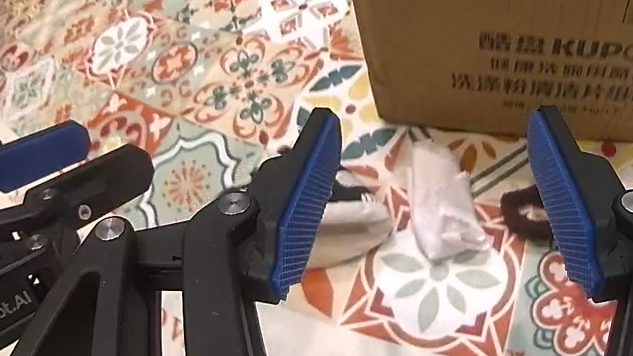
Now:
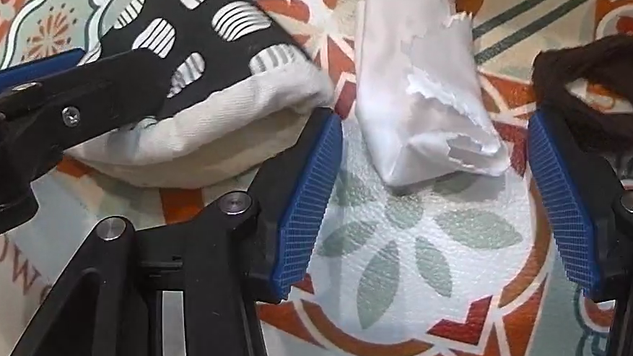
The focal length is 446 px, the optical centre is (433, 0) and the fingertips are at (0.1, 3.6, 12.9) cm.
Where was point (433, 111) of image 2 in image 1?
[452, 222]
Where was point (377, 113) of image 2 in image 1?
[423, 224]
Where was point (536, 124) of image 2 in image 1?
[505, 227]
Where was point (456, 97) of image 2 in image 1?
[463, 215]
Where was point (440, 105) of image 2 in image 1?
[455, 219]
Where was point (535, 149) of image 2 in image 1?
[502, 237]
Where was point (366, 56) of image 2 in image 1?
[416, 198]
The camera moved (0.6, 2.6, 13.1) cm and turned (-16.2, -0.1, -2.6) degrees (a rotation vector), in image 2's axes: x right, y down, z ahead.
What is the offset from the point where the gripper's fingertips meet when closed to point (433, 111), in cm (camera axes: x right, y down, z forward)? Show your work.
In image 1: (452, 222)
Lens distortion: too large to triangulate
Depth ≈ 11.2 cm
Right of the camera = (x - centre x) × depth / focal length = (433 - 433) × 11.2 / 446 = 0.0 cm
Down from the camera = (y - centre y) × depth / focal length = (111 - 0) × 11.2 / 446 = 2.8 cm
From the fingertips = (right, down, depth) - fingertips = (0.0, 2.8, 11.2) - (0.1, 3.6, 12.9) = (-0.1, -0.8, -1.7) cm
Is that point where the fingertips would close? maybe
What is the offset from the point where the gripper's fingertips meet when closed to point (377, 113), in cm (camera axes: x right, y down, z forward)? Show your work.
In image 1: (423, 224)
Lens distortion: too large to triangulate
Depth ≈ 12.0 cm
Right of the camera = (x - centre x) × depth / focal length = (377 - 433) × 12.0 / 446 = -1.5 cm
Down from the camera = (y - centre y) × depth / focal length = (113 - 0) × 12.0 / 446 = 3.0 cm
From the fingertips = (right, down, depth) - fingertips = (-1.5, 3.0, 12.0) - (0.1, 3.6, 12.9) = (-1.6, -0.6, -0.9) cm
Is that point where the fingertips would close? yes
